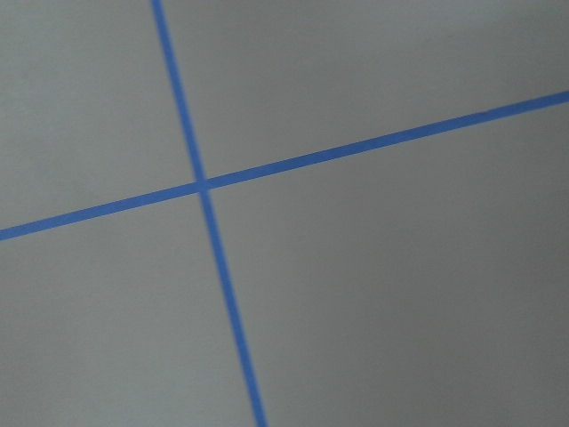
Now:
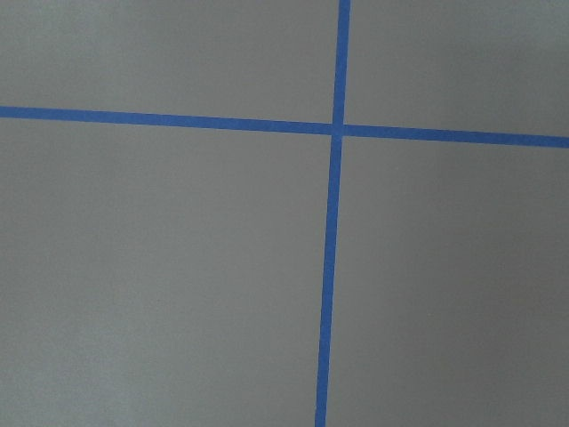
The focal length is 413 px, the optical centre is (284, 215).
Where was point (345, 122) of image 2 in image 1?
[207, 176]
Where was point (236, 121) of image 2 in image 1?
[107, 206]
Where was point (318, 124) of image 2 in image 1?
[183, 186]
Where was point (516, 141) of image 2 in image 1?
[370, 146]
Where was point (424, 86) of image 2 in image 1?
[269, 123]
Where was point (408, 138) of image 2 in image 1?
[269, 173]
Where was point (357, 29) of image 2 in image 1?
[193, 92]
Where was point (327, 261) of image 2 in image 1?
[229, 311]
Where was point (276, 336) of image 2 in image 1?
[201, 399]
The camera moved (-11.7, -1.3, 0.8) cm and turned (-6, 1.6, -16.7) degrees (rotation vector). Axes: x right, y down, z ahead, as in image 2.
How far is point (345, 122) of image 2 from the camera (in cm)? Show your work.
In image 1: (207, 176)
Lens distortion: small
With the camera's turn undone = (207, 176) rotated by (6, -1.6, 16.7) degrees = (215, 109)
Disparity in x = 215 − 345 = -130 px
Pixels from centre = 215 − 284 = -69 px
Depth = (focal length × move right − pixels from centre × move ahead) ÷ disparity = (413 × (-11.7) − (-69) × 0.8) ÷ (-130) = (-4832.1 − (-55.2)) ÷ (-130) = -4776.9 ÷ (-130) = 36.7 cm
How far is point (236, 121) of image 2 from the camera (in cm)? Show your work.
In image 1: (107, 206)
Lens distortion: small
With the camera's turn undone = (107, 206) rotated by (6, -1.6, 16.7) degrees = (107, 109)
Disparity in x = 107 − 236 = -129 px
Pixels from centre = 107 − 284 = -177 px
Depth = (focal length × move right − pixels from centre × move ahead) ÷ disparity = (413 × (-11.7) − (-177) × 0.8) ÷ (-129) = (-4832.1 − (-141.6)) ÷ (-129) = -4690.5 ÷ (-129) = 36.4 cm
